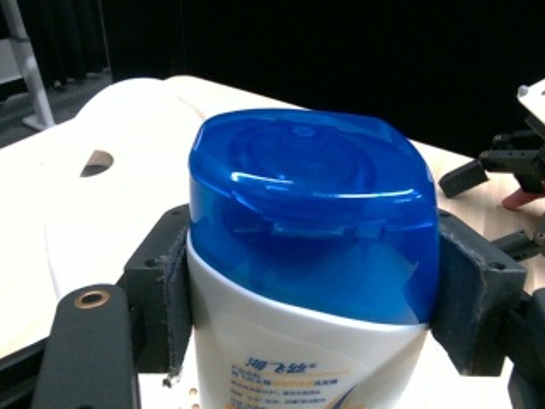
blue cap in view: Yes.
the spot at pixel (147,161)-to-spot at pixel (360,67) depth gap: 522 mm.
